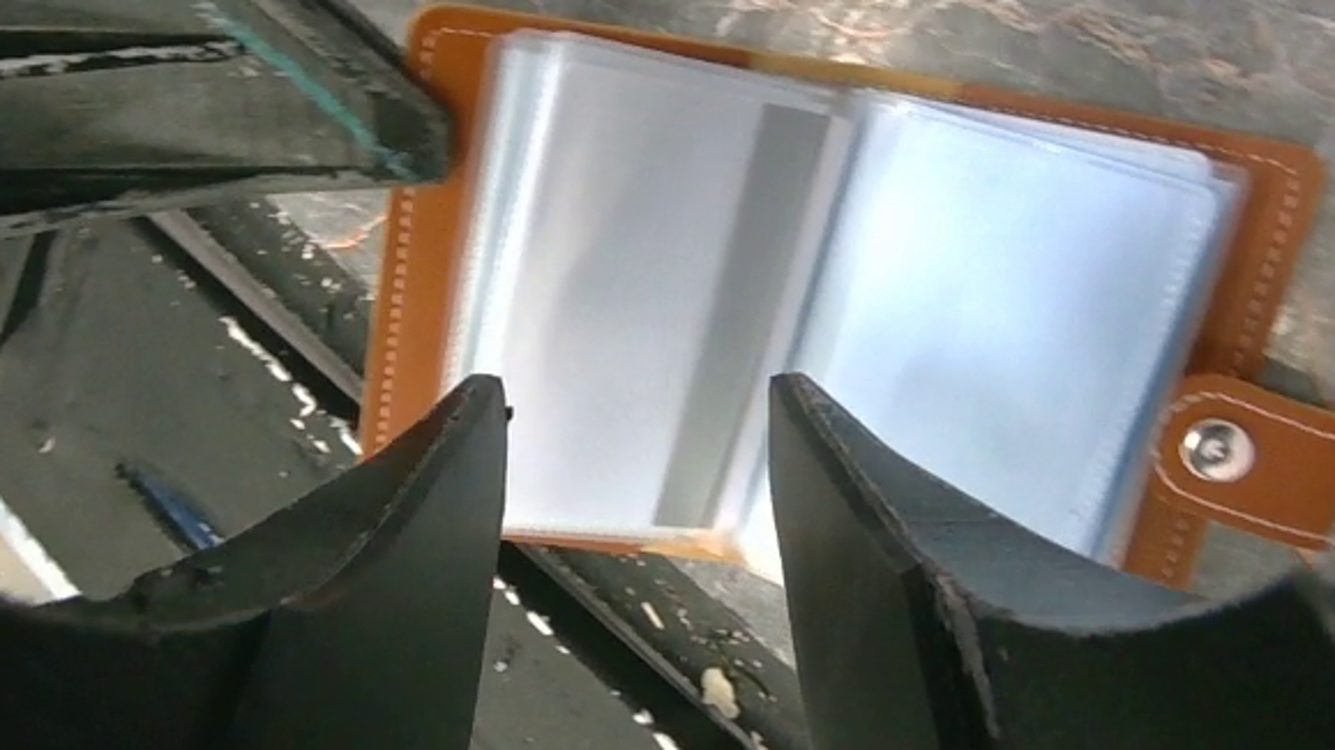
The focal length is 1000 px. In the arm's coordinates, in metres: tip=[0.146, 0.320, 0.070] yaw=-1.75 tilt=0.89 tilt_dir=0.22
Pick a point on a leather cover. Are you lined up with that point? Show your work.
Leather cover: pixel (1285, 501)
Spot straight below the gripper: (739, 353)
Gap right in the image ≈ 0.089 m
Gap up in the image ≈ -0.017 m
Image right, in the arm's axes = (cos(yaw), sin(yaw)) = (cos(-1.75), sin(-1.75)) = (-0.178, -0.984)
Image up, in the arm's axes = (-sin(yaw), cos(yaw)) = (0.984, -0.178)
Move = gap right × image right + gap up × image up = 0.089 × (-0.178, -0.984) + (-0.017) × (0.984, -0.178) = (-0.033, -0.085) m
New position = tip + move = (0.146, 0.320) + (-0.033, -0.085) = (0.113, 0.235) m
Distance to move = √((-0.033)² + (-0.085)²) = 0.091 m
Lined up (within 0.02 m)? 0.091 ≥ 0.02, so no
